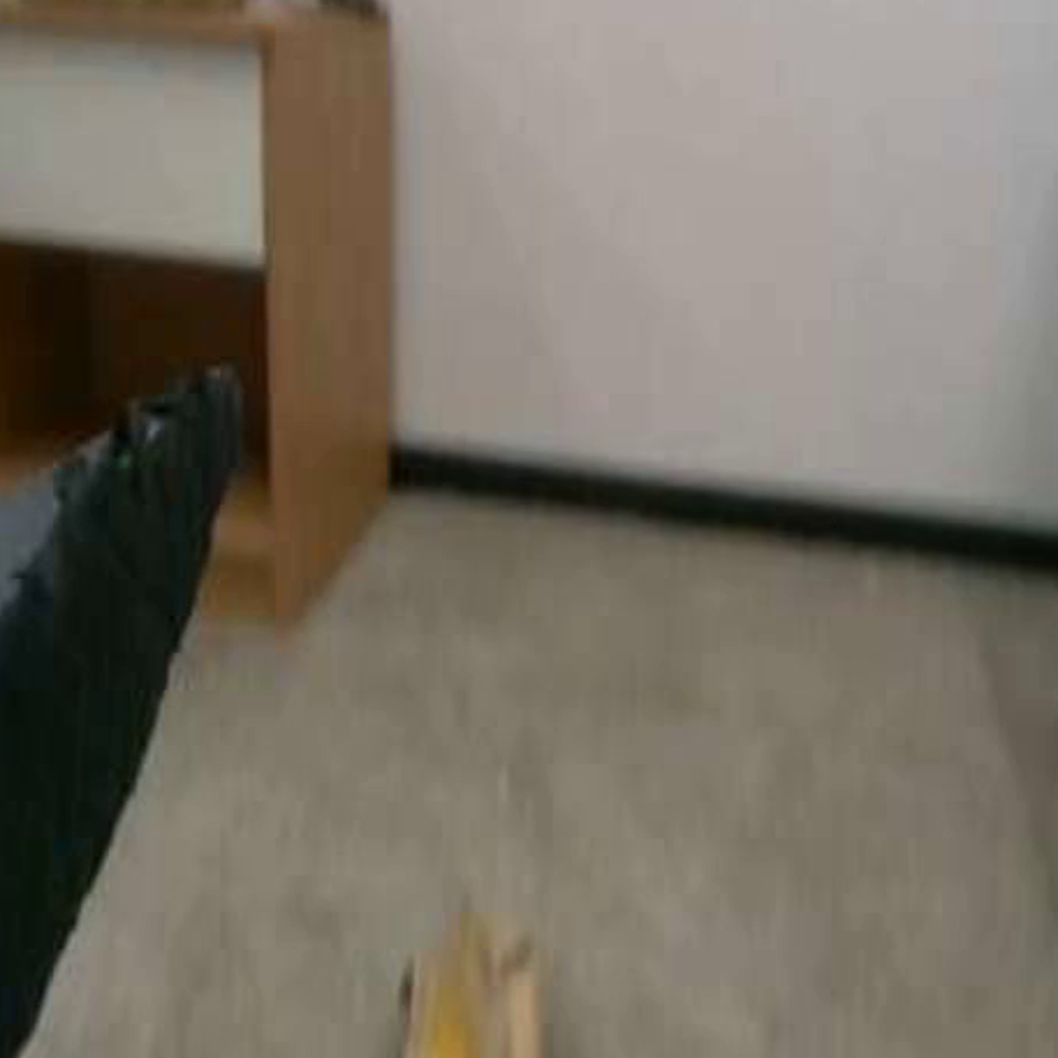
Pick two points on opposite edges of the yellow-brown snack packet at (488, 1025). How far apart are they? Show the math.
Real size ≈ 8.1 cm
Edge pixels: (406, 1025), (545, 1025)
Size in pixels = 545 - 406 = 139 px
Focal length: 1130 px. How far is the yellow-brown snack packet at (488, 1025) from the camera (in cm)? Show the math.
Depth = focal length * real size / size in pixels = 1130 * 8.1 / 139 = 65.8 cm
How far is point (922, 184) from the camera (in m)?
1.251
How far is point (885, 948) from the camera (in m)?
0.799
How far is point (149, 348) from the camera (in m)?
1.355
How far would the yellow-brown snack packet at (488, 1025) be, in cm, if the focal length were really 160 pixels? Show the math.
Depth = focal length * real size / size in pixels = 160 * 8.1 / 139 = 9.3 cm
